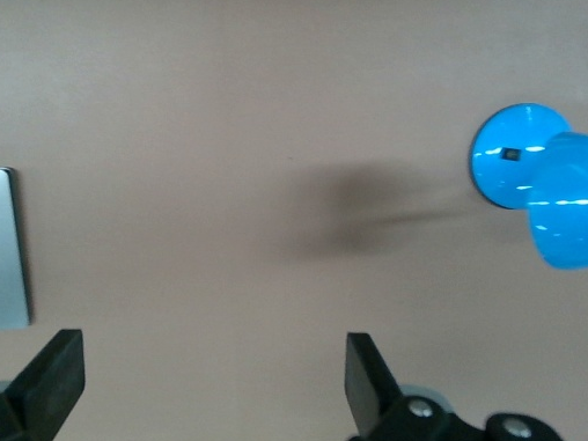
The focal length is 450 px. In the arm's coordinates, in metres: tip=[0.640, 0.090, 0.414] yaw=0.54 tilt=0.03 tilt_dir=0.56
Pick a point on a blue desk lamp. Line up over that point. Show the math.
Blue desk lamp: pixel (537, 166)
Spot straight below the gripper: (226, 188)
Gap right in the image ≈ 0.259 m
Gap up in the image ≈ 0.043 m
Image right, in the arm's axes = (cos(yaw), sin(yaw)) = (cos(0.54), sin(0.54)) = (0.858, 0.514)
Image up, in the arm's axes = (-sin(yaw), cos(yaw)) = (-0.514, 0.858)
Move = gap right * image right + gap up * image up = 0.259 * (0.858, 0.514) + 0.043 * (-0.514, 0.858) = (0.200, 0.170) m
New position = tip + move = (0.640, 0.090) + (0.200, 0.170) = (0.840, 0.260) m
Distance to move = sqrt(0.200^2 + 0.170^2) = 0.262 m
Lined up before the move (within 0.02 m)? 0.262 >= 0.02, so no
